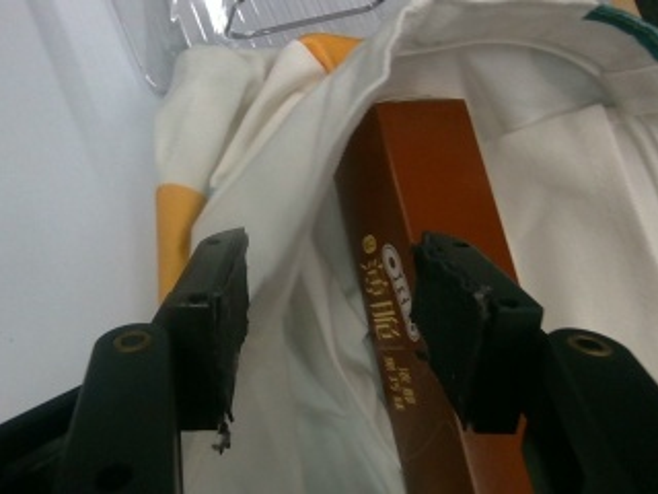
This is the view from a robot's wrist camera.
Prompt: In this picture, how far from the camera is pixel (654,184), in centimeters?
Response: Approximately 21.2 centimeters

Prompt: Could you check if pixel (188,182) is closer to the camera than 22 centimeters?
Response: Yes

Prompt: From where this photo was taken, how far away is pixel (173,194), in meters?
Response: Approximately 0.172 meters

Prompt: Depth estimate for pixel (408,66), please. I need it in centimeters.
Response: Approximately 18.7 centimeters

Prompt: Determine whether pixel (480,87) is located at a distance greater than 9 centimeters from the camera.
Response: Yes

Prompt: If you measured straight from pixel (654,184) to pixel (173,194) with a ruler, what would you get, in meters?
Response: Approximately 0.210 meters

